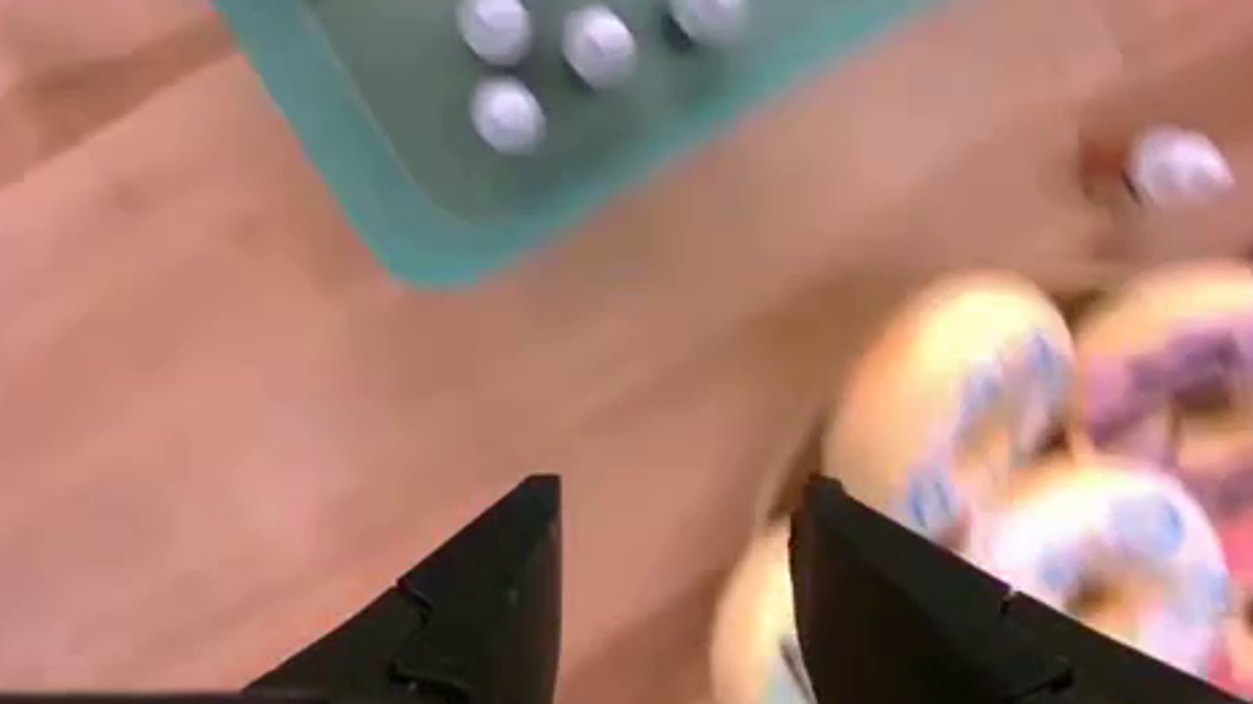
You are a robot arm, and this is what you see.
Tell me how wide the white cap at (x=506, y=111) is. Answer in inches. 0.8 in wide.
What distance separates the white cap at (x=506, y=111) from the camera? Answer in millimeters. Maybe 230 mm.
